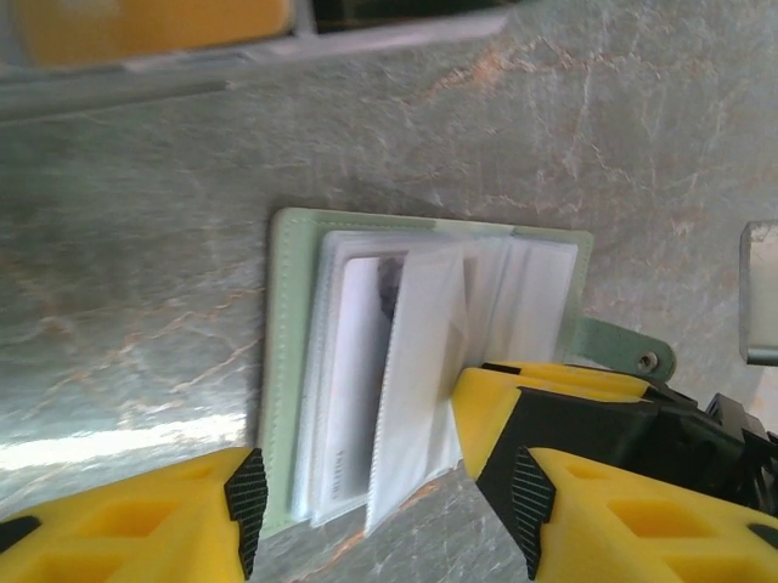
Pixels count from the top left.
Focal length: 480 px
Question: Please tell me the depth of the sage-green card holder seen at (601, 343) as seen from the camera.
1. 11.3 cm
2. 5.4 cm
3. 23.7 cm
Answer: 3. 23.7 cm

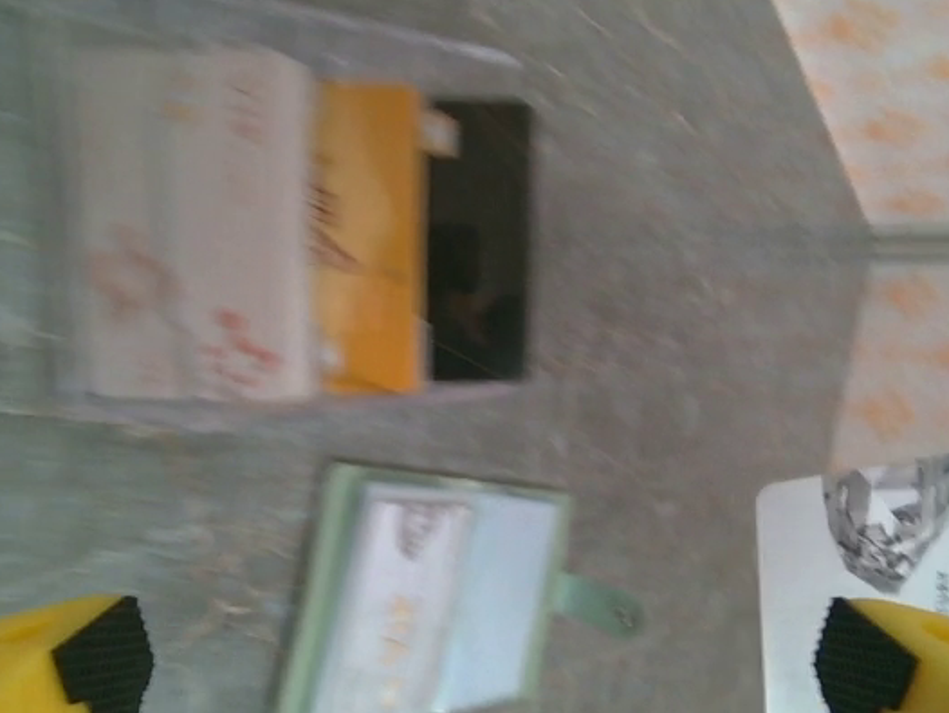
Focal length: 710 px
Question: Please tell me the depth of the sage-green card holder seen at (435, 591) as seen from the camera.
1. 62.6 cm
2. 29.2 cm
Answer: 2. 29.2 cm

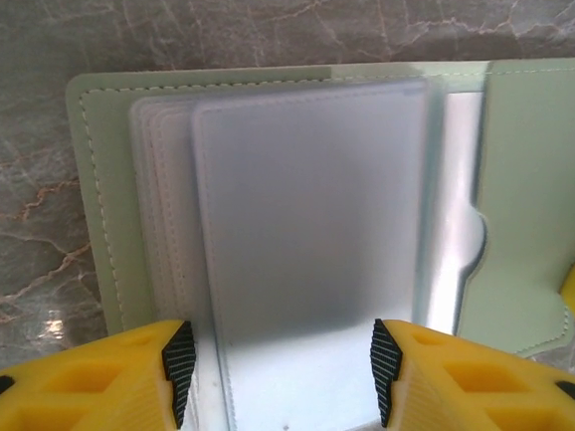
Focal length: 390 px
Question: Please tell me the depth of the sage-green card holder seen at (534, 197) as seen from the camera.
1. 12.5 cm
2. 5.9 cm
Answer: 1. 12.5 cm

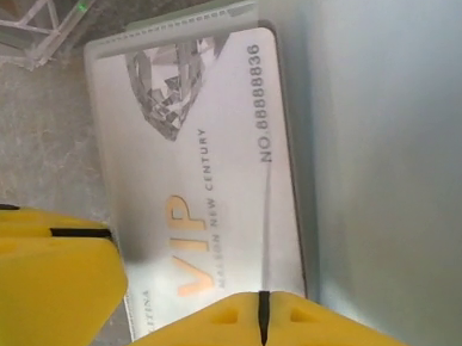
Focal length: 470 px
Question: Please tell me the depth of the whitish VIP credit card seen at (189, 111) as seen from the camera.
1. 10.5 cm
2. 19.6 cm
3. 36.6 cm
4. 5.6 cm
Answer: 1. 10.5 cm

